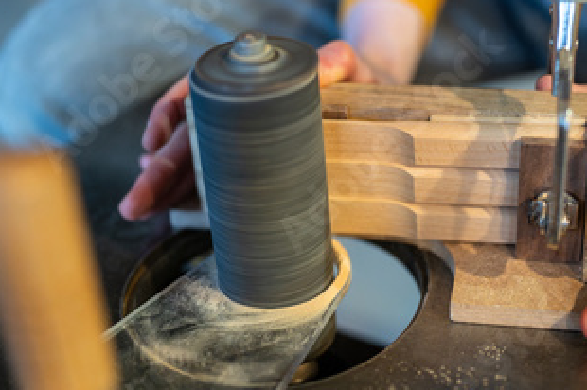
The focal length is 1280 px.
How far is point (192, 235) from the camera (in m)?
0.731
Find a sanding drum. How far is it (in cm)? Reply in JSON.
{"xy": [264, 169], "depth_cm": 58.3}
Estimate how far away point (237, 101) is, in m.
0.566
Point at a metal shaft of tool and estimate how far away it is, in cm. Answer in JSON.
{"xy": [565, 110], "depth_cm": 61.9}
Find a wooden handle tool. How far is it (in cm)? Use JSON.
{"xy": [42, 279], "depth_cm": 45.5}
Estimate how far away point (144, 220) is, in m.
0.739
